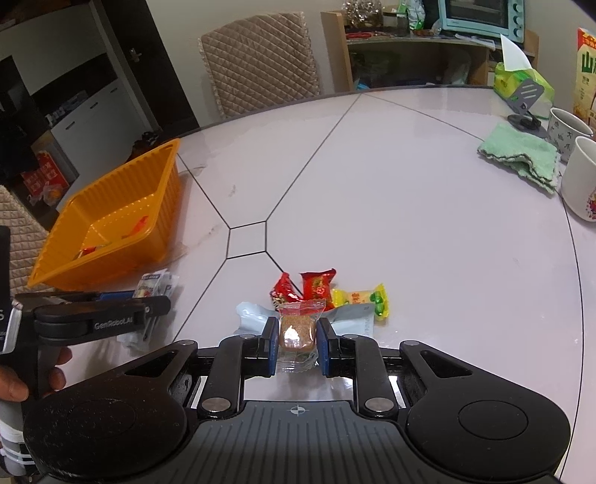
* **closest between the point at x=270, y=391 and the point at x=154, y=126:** the point at x=270, y=391
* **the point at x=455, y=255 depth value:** 23.9 centimeters
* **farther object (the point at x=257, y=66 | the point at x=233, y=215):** the point at x=257, y=66
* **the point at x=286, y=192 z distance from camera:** 34.4 centimeters
